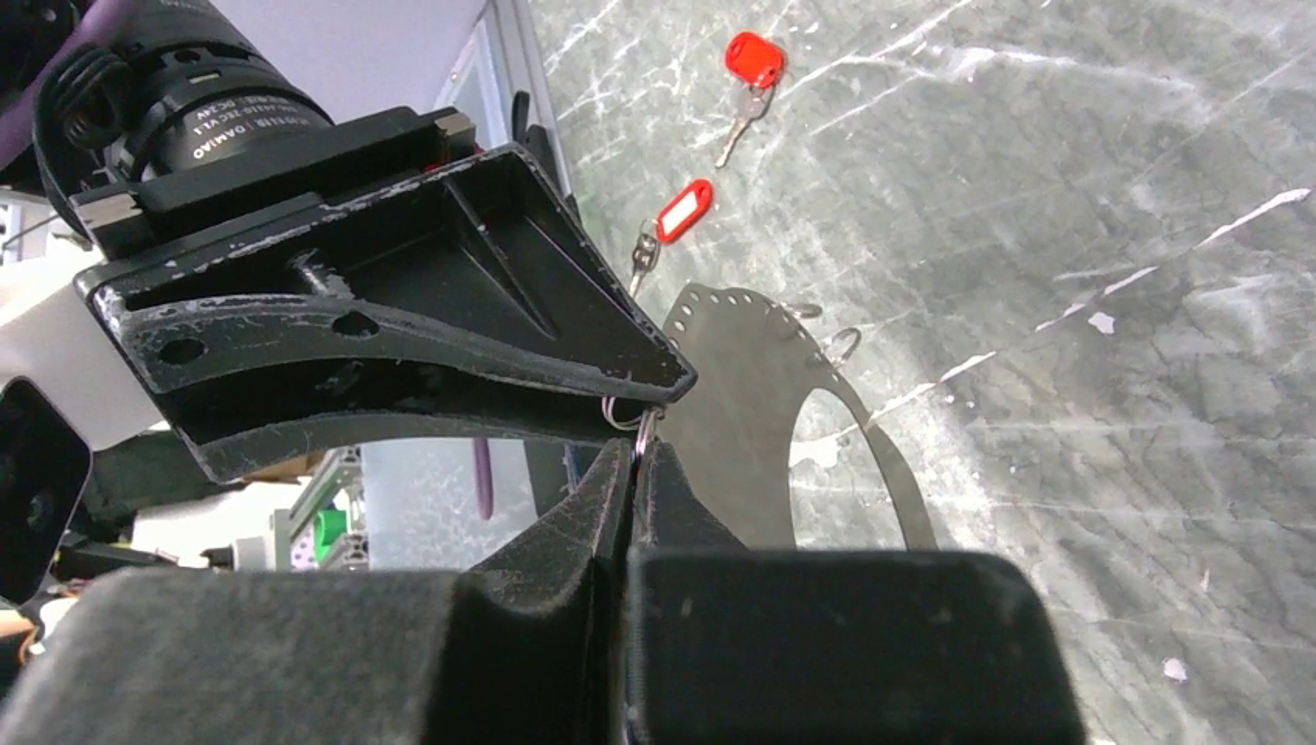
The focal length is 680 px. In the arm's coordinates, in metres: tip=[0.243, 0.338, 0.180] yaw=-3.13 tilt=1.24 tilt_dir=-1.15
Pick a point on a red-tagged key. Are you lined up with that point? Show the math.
Red-tagged key: at (692, 202)
Where the gripper would land if it went straight down: (990, 469)
Error right in the image ≈ -0.155 m
Error up in the image ≈ 0.159 m
Image right, in the arm's axes = (cos(yaw), sin(yaw)) = (cos(-3.13), sin(-3.13)) = (-1.000, -0.012)
Image up, in the arm's axes = (-sin(yaw), cos(yaw)) = (0.012, -1.000)
Move = error right × image right + error up × image up = -0.155 × (-1.000, -0.012) + 0.159 × (0.012, -1.000) = (0.157, -0.157) m
New position = tip + move = (0.243, 0.338) + (0.157, -0.157) = (0.400, 0.181) m
Length of the move = √(0.157² + (-0.157)²) = 0.222 m
Lined up (within 0.02 m)? 0.222 ≥ 0.02, so no
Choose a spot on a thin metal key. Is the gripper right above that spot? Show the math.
Thin metal key: at (756, 97)
Where the gripper would land if it went straight down: (990, 469)
Error right in the image ≈ -0.107 m
Error up in the image ≈ 0.203 m
Image right, in the arm's axes = (cos(yaw), sin(yaw)) = (cos(-3.13), sin(-3.13)) = (-1.000, -0.012)
Image up, in the arm's axes = (-sin(yaw), cos(yaw)) = (0.012, -1.000)
Move = error right × image right + error up × image up = -0.107 × (-1.000, -0.012) + 0.203 × (0.012, -1.000) = (0.109, -0.202) m
New position = tip + move = (0.243, 0.338) + (0.109, -0.202) = (0.352, 0.136) m
Length of the move = √(0.109² + (-0.202)²) = 0.230 m
Lined up (within 0.02 m)? 0.230 ≥ 0.02, so no
